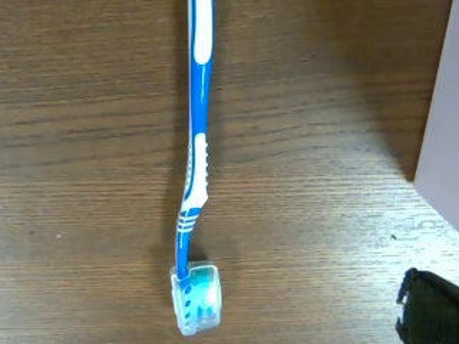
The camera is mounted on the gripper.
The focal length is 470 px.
How far in front of the end effector tip, along its axis, is the blue toothbrush @ 192,277 (inches)? Round it.
Answer: About 4 inches, forward only.
